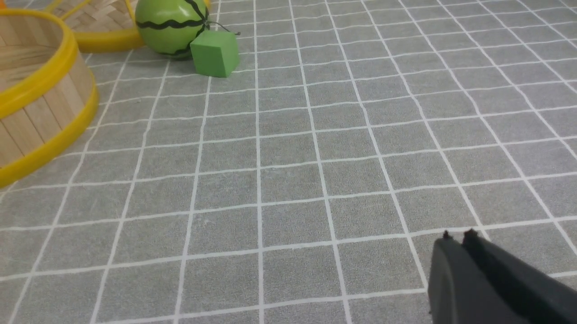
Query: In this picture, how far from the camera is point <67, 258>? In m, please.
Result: 0.269 m
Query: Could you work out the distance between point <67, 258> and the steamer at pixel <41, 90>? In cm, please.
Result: 13.9 cm
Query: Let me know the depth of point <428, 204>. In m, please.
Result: 0.285 m
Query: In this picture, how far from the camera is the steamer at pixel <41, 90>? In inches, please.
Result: 12.6 in
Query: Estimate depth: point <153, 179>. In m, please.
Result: 0.320 m
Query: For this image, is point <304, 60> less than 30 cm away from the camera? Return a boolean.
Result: false
